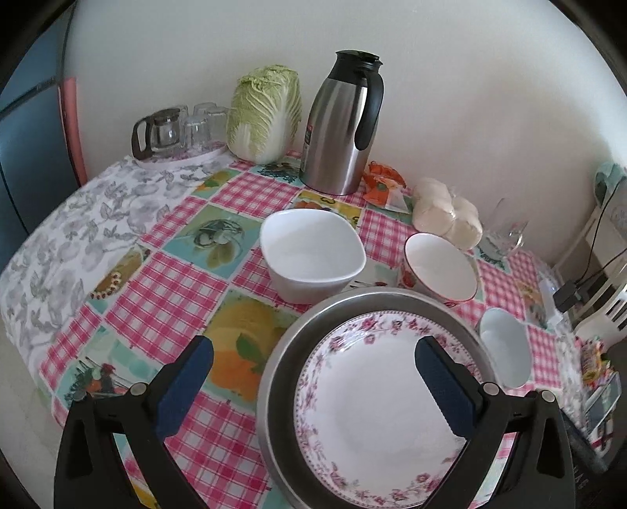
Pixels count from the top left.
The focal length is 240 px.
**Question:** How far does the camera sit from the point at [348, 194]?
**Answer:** 45.3 centimeters

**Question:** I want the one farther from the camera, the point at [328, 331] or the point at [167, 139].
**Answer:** The point at [167, 139]

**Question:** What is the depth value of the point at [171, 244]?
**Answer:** 29.3 centimeters

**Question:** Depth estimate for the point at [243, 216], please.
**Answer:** 35.4 centimeters

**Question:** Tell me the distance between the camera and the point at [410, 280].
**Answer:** 26.0 centimeters

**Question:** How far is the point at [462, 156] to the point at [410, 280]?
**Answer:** 43.0 centimeters

